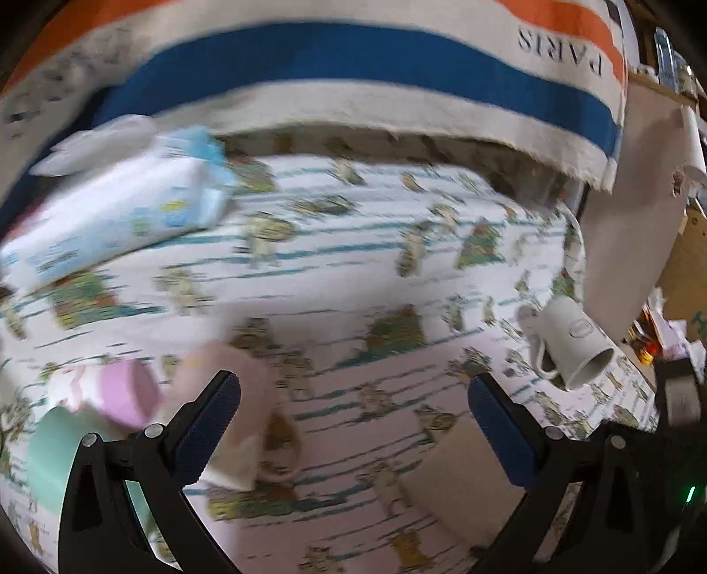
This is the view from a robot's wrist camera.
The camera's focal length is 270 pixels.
Q: Depth order question: does the striped cloth at pixel (353, 66) come after the small lilac cup at pixel (128, 393) going away from the camera? Answer yes or no.
A: yes
Q: Tell me how far into the scene point (351, 380) sits, measured from the camera. Report lengths in m.
A: 0.258
Q: Estimate depth: point (172, 239). Report lengths in m.
A: 0.154
